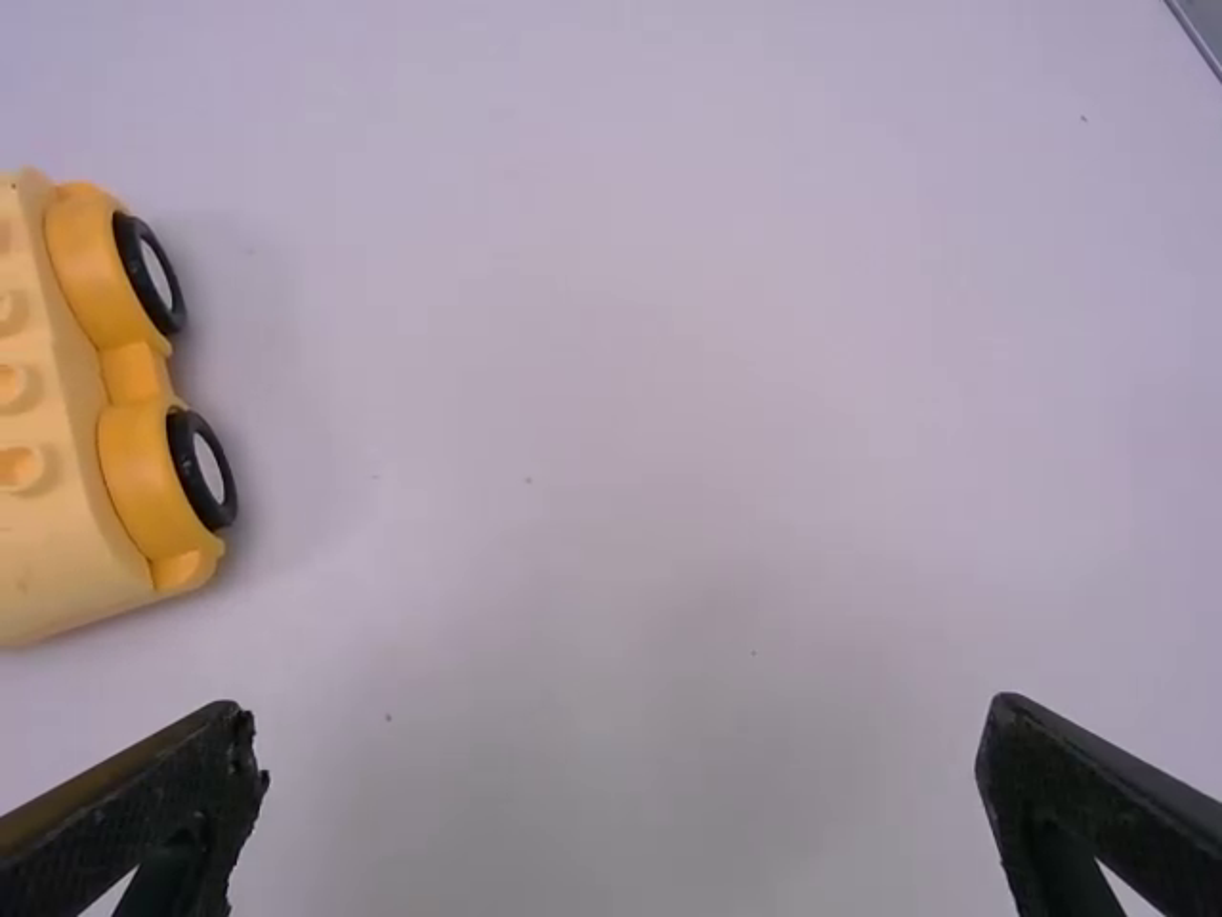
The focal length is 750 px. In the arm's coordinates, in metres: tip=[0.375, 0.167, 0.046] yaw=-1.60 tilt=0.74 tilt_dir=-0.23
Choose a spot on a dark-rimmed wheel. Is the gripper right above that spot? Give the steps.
Dark-rimmed wheel: at (205, 476)
Spot straight below the gripper: (561, 711)
Offset right in the picture: about -0.074 m
Offset up in the picture: about 0.047 m
Picture right, in the arm's axes = (cos(yaw), sin(yaw)) = (cos(-1.60), sin(-1.60)) = (-0.029, -1.000)
Picture up, in the arm's axes = (-sin(yaw), cos(yaw)) = (1.000, -0.029)
Move = offset right * picture right + offset up * picture up = -0.074 * (-0.029, -1.000) + 0.047 * (1.000, -0.029) = (0.049, 0.073) m
Target = tip + move = (0.375, 0.167) + (0.049, 0.073) = (0.424, 0.240) m
Length of the move = sqrt(0.049^2 + 0.073^2) = 0.088 m
Lined up (within 0.02 m)? 0.088 >= 0.02, so no
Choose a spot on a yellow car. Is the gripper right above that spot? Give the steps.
Yellow car: at (117, 478)
Spot straight below the gripper: (561, 711)
Offset right in the picture: about -0.085 m
Offset up in the picture: about 0.044 m
Picture right, in the arm's axes = (cos(yaw), sin(yaw)) = (cos(-1.60), sin(-1.60)) = (-0.029, -1.000)
Picture up, in the arm's axes = (-sin(yaw), cos(yaw)) = (1.000, -0.029)
Move = offset right * picture right + offset up * picture up = -0.085 * (-0.029, -1.000) + 0.044 * (1.000, -0.029) = (0.046, 0.084) m
Target = tip + move = (0.375, 0.167) + (0.046, 0.084) = (0.421, 0.251) m
Length of the move = sqrt(0.046^2 + 0.084^2) = 0.096 m
Lined up (within 0.02 m)? 0.096 >= 0.02, so no
